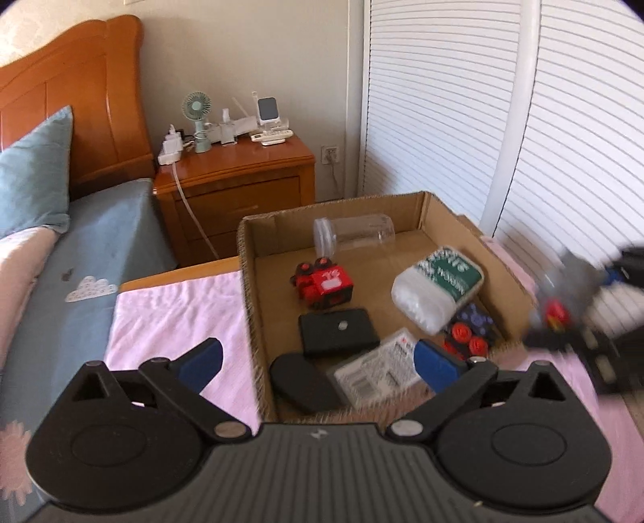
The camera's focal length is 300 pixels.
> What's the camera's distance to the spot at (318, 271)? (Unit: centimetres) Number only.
31.2
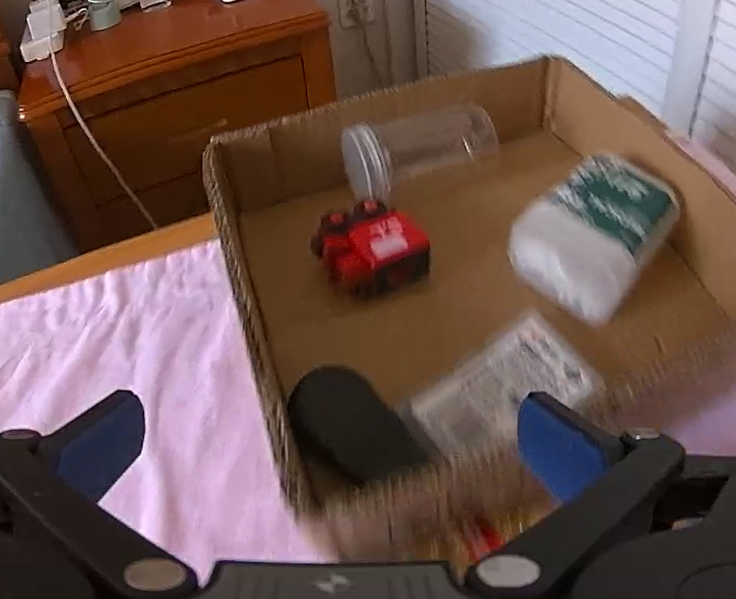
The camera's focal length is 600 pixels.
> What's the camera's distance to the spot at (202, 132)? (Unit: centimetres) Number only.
85.5
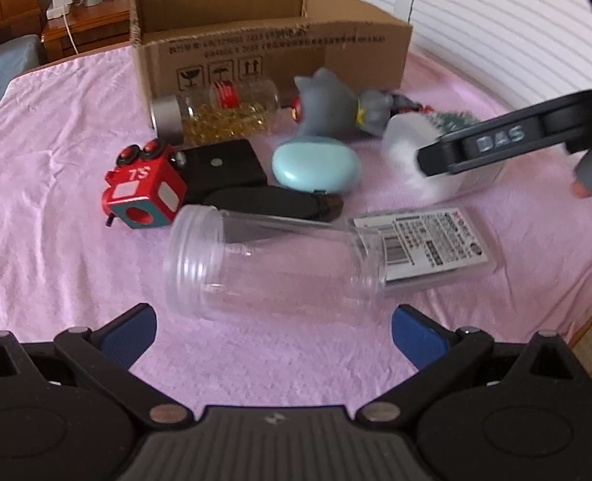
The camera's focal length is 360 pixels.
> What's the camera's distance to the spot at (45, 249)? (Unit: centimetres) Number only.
18.8
